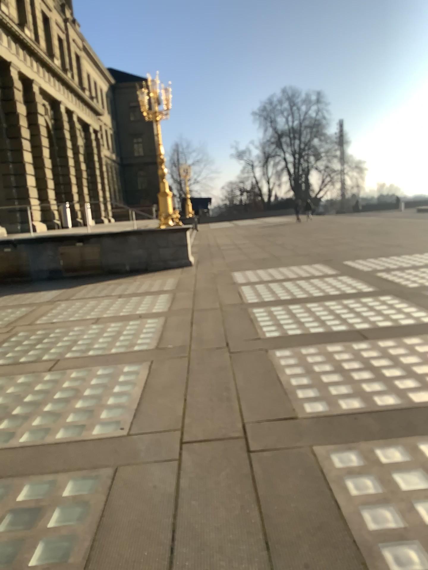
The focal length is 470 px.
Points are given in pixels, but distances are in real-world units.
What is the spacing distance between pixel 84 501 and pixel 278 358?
98.1 inches

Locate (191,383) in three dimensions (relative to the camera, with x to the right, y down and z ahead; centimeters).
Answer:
(-19, 95, 423)

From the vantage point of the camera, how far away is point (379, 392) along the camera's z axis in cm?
363

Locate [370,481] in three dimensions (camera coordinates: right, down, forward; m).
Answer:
(0.85, 1.10, 2.52)

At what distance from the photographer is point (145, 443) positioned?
3176mm

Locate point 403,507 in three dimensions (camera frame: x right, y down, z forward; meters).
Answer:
(0.94, 1.13, 2.30)

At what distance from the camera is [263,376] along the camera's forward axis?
13.9 ft

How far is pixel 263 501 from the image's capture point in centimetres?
245

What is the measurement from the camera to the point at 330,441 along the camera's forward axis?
2986 millimetres

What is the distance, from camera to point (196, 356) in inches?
195

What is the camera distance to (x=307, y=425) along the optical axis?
322 centimetres

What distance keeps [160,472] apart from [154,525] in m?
0.46

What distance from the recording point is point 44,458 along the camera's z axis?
120 inches

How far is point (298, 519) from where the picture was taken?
2.29 metres

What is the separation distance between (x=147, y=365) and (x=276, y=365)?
1.34 m

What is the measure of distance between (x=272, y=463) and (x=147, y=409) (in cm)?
130
